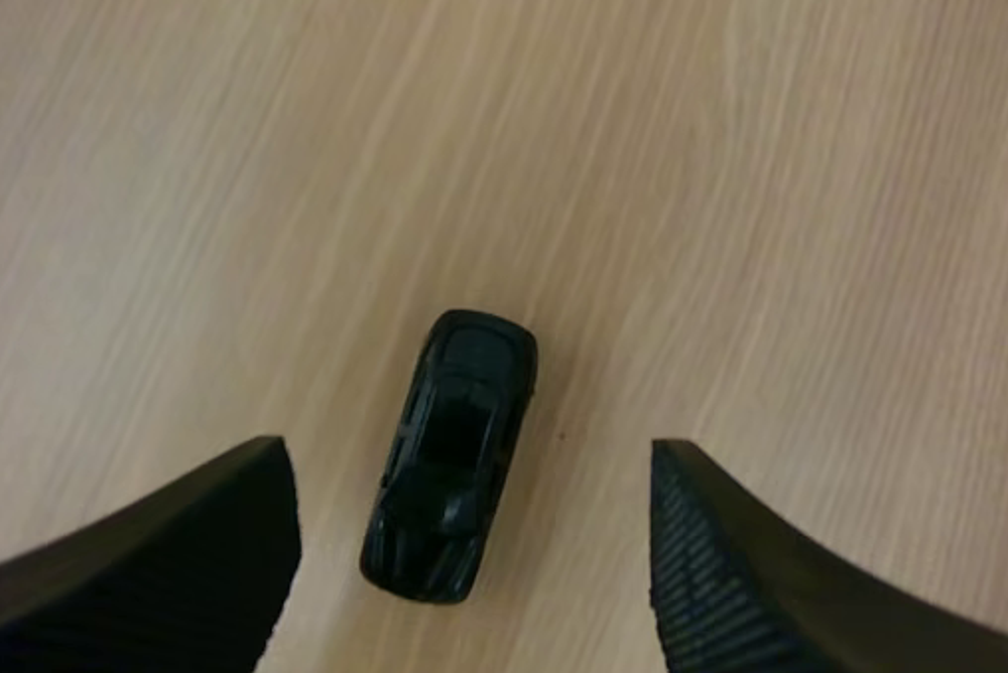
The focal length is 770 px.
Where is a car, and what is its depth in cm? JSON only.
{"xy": [451, 455], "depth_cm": 17.6}
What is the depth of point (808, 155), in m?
0.21
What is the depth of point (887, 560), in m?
0.20
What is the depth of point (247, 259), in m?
0.20
